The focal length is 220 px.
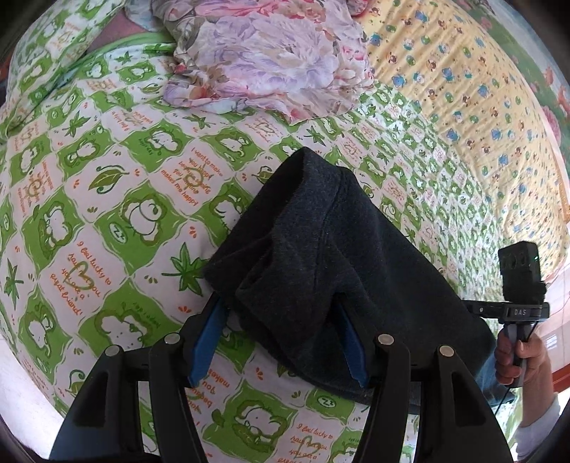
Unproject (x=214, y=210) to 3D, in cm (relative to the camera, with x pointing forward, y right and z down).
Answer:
(12.9, -4.0, -1.7)

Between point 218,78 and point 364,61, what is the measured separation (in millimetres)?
316

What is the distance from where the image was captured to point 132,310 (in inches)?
3.42

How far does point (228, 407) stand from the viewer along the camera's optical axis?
0.085 metres

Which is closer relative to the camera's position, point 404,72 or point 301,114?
point 301,114

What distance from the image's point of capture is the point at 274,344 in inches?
4.07

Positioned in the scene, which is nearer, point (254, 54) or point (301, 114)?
point (254, 54)

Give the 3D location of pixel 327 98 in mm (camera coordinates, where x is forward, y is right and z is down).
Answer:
(272, 70, -207)

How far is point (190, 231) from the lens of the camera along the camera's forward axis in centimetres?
11.7

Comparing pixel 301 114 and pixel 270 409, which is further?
pixel 301 114

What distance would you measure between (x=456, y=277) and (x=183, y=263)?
0.365m

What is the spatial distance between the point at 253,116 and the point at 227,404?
8.95 inches

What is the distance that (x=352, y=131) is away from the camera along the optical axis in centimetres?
27.4

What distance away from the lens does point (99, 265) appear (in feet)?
0.281

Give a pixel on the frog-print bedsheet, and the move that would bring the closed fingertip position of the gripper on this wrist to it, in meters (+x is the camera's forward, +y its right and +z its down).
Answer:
(107, 213), offset (-0.035, -0.098, -0.049)

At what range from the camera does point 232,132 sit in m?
0.166

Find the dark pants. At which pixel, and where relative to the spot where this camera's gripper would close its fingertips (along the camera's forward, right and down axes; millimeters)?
(338, 256), offset (-19, 31, -26)

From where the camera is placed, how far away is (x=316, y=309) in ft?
0.315
